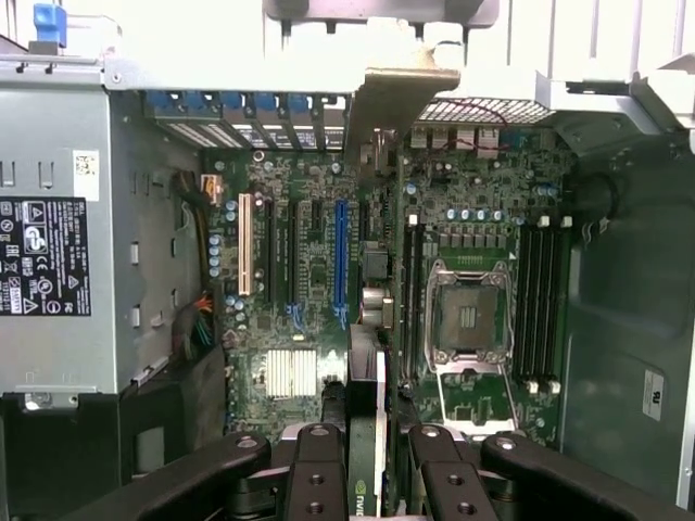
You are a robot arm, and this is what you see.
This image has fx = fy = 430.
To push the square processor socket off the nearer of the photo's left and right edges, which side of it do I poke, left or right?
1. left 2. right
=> 1.
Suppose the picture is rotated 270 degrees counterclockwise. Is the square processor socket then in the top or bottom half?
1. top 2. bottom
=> 2.
